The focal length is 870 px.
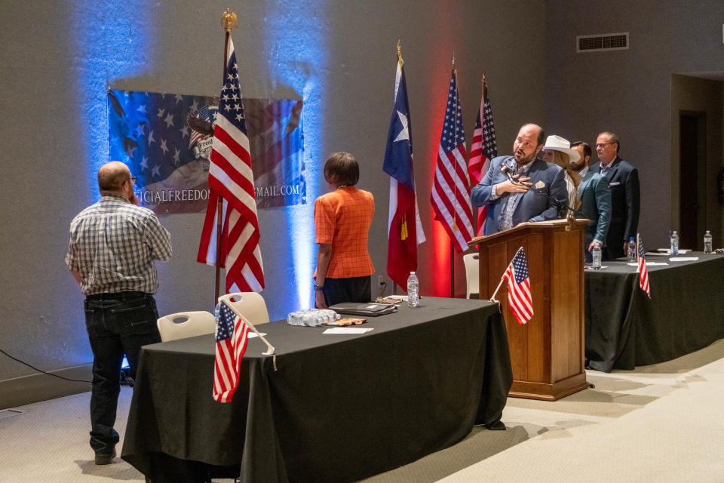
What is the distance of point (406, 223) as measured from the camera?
23.7 ft

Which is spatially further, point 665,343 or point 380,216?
point 380,216

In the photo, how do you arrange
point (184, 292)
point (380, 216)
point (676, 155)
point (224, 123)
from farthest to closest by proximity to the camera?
point (676, 155) → point (380, 216) → point (184, 292) → point (224, 123)

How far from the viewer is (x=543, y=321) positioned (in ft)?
18.0

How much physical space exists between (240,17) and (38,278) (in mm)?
2736

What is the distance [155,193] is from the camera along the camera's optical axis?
648cm

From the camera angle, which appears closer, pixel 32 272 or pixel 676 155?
pixel 32 272

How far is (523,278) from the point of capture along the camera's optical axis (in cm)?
494

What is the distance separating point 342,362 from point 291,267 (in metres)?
3.88

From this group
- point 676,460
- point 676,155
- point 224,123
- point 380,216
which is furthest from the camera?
point 676,155

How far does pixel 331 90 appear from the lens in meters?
8.05

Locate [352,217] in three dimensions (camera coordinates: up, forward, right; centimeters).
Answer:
(14, 523, -6)

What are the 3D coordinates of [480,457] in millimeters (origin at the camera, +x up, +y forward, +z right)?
(-1098, 4422, 603)

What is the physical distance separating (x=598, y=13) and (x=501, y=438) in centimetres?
793

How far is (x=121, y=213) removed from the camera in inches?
171

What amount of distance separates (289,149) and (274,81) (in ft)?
1.94

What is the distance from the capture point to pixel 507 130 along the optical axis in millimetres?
10805

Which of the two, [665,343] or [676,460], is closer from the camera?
[676,460]

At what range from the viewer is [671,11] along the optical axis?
10727 millimetres

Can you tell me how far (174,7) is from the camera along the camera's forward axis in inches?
262

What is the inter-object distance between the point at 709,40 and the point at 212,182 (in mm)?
7576

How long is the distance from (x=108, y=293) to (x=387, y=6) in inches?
210

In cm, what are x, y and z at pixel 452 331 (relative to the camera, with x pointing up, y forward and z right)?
(-47, 452, 47)
